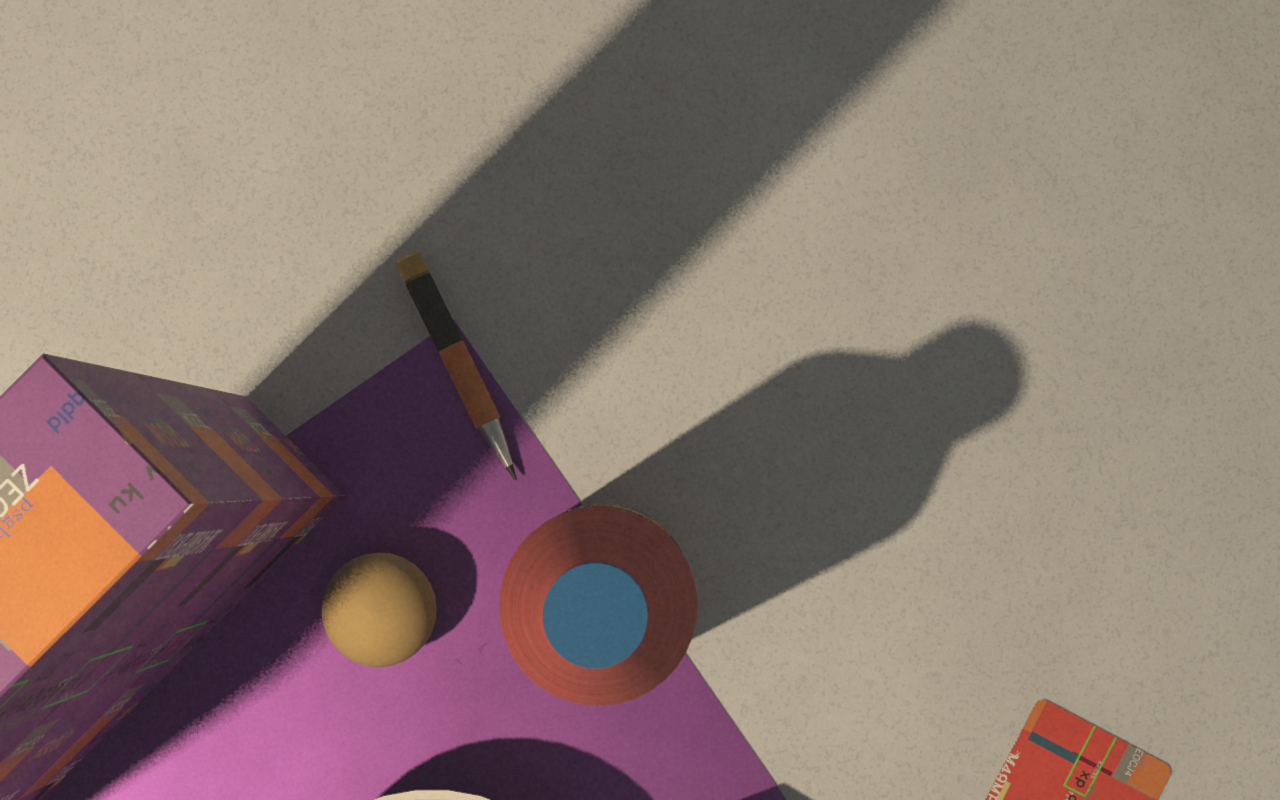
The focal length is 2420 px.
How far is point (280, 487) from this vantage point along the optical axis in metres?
0.731

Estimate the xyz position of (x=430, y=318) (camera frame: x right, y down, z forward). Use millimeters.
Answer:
(-74, -29, 857)

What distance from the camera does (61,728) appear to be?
72.7 cm

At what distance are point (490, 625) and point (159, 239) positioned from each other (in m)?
0.183

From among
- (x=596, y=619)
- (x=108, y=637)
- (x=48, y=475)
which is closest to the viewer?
(x=48, y=475)

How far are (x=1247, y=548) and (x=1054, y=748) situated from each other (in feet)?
0.326

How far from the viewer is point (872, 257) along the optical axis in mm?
868

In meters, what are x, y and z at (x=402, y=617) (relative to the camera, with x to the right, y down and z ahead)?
(-0.081, 0.074, 0.826)

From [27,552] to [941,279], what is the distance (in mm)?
399

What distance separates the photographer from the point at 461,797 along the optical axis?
0.814 metres

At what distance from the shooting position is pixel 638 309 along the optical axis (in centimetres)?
86.7

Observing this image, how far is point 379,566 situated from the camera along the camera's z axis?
83.1 centimetres

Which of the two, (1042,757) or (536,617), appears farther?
(1042,757)

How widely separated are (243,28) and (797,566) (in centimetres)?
27.8

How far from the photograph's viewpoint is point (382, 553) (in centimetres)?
84.1

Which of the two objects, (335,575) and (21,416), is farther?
(335,575)

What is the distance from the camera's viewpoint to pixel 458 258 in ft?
2.847
